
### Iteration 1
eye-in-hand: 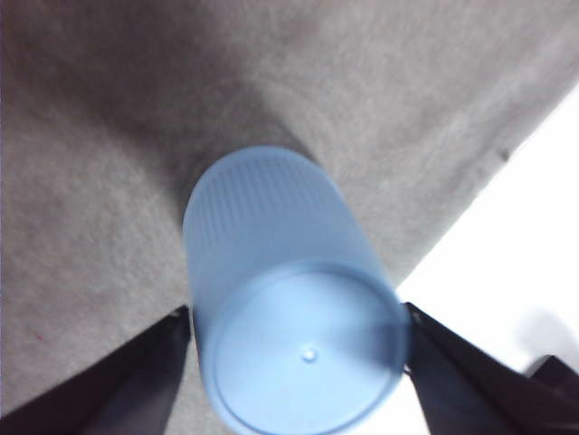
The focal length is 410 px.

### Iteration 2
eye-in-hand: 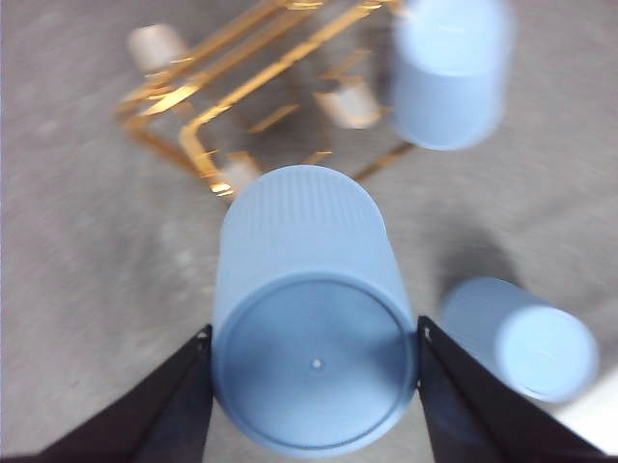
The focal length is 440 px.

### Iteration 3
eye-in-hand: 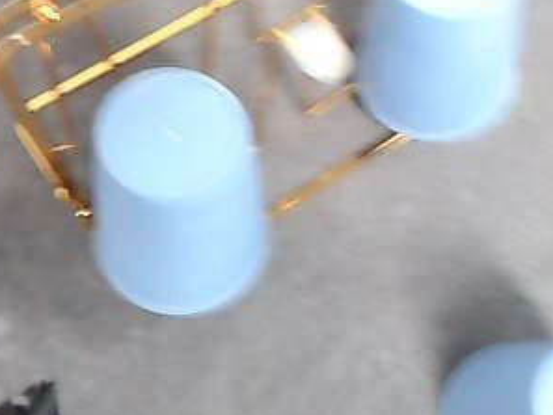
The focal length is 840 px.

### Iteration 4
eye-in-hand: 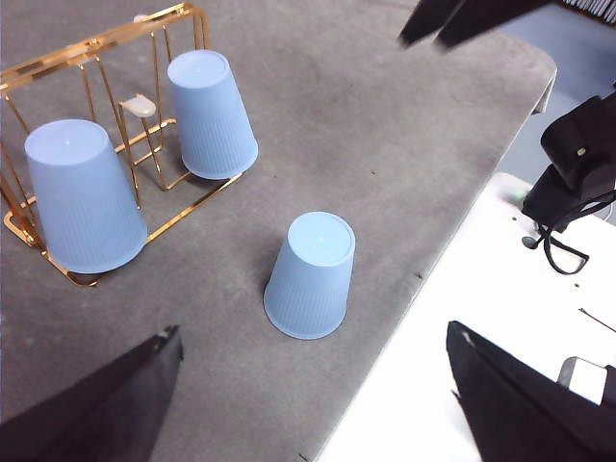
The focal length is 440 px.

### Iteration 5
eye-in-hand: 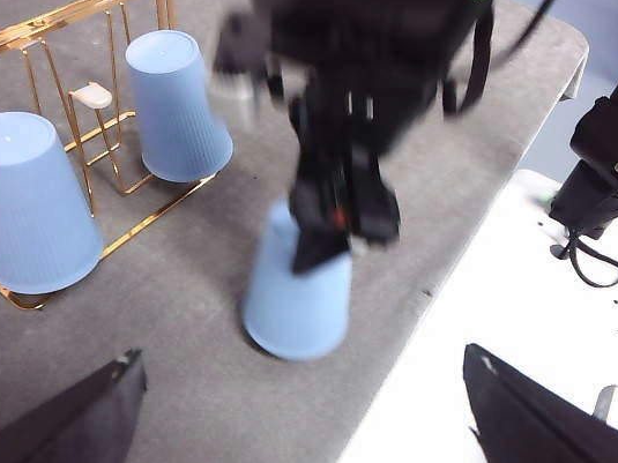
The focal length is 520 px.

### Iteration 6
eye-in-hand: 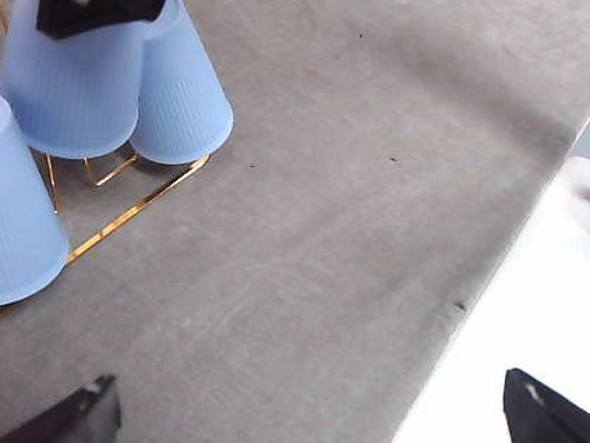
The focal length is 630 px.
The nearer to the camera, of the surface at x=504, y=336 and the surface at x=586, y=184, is the surface at x=504, y=336.
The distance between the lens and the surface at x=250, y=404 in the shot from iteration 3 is 43.8 cm.
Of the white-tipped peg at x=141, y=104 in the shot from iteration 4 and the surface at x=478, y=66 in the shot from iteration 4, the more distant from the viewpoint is the surface at x=478, y=66 in the shot from iteration 4.
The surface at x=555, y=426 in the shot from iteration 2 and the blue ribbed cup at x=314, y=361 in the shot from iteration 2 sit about 6.1 cm from each other.
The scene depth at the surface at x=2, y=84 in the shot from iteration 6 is 39.4 cm.
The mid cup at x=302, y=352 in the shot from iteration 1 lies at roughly 10.7 cm from the camera.
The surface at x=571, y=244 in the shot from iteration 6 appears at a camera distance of 53.1 cm.
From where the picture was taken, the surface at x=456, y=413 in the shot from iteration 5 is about 41.4 cm away.
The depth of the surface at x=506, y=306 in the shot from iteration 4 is 47.2 cm.
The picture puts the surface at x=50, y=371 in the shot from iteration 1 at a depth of 23.0 cm.
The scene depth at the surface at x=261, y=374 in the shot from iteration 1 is 10.7 cm.
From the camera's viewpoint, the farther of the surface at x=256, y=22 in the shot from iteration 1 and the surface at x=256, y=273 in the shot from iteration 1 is the surface at x=256, y=22 in the shot from iteration 1.
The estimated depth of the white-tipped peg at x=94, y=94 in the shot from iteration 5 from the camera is 37.3 cm.
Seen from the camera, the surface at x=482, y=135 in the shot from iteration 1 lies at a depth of 23.7 cm.
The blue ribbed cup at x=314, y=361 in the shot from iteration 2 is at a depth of 12.0 cm.
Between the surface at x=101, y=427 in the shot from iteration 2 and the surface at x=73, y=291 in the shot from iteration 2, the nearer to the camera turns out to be the surface at x=101, y=427 in the shot from iteration 2.
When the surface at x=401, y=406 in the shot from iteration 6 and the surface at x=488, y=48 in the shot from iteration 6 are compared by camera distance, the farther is the surface at x=488, y=48 in the shot from iteration 6.
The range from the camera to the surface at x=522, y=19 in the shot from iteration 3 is 51.6 cm.
